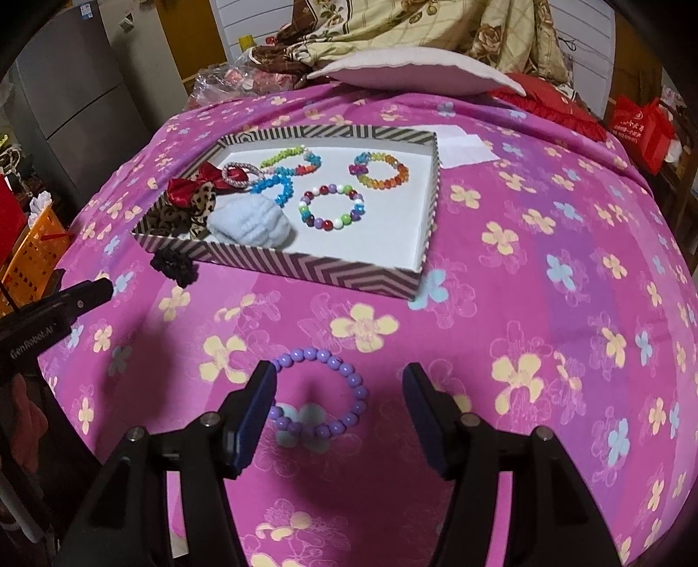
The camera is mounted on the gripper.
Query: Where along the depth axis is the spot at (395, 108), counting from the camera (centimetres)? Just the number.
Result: 39.8
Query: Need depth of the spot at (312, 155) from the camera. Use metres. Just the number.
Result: 0.308
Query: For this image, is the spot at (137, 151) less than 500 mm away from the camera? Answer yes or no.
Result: No.
